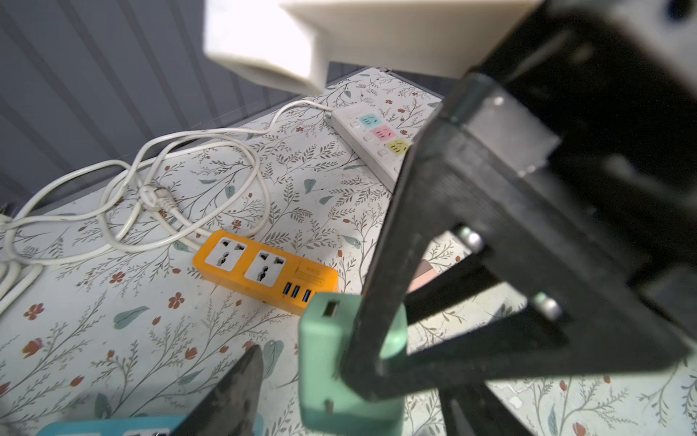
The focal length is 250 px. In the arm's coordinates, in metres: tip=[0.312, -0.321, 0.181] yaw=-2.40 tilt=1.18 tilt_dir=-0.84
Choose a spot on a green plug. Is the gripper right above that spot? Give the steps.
Green plug: at (335, 411)
Going straight down, the gripper lands at: (347, 359)
Offset right in the picture ≈ -0.005 m
Offset up in the picture ≈ -0.014 m
Picture right, in the arm's axes = (cos(yaw), sin(yaw)) = (cos(-2.40), sin(-2.40)) = (-0.737, -0.675)
Picture up, in the arm's axes = (-sin(yaw), cos(yaw)) = (0.675, -0.737)
Move = offset right × picture right + offset up × picture up = -0.005 × (-0.737, -0.675) + (-0.014) × (0.675, -0.737) = (-0.006, 0.014) m
Target = tip + move = (0.312, -0.321) + (-0.006, 0.014) = (0.306, -0.307) m
Distance to move = √((-0.006)² + 0.014²) = 0.015 m
Lined up (within 0.02 m)? 0.015 < 0.02, so yes
